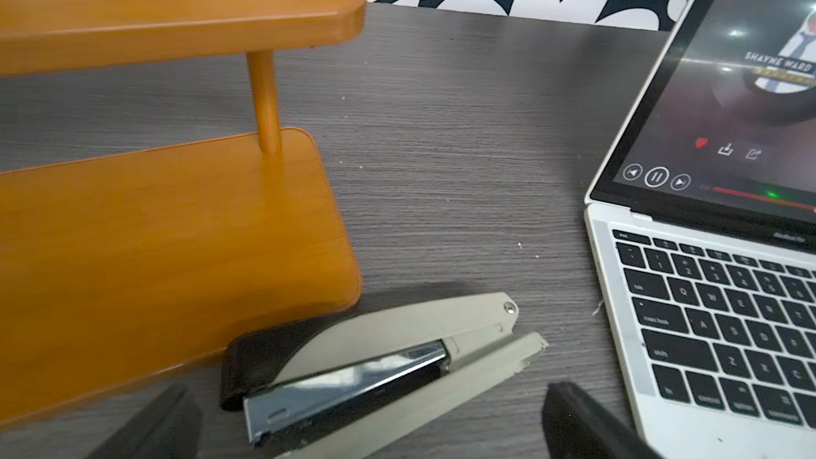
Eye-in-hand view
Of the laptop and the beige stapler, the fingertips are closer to the beige stapler.
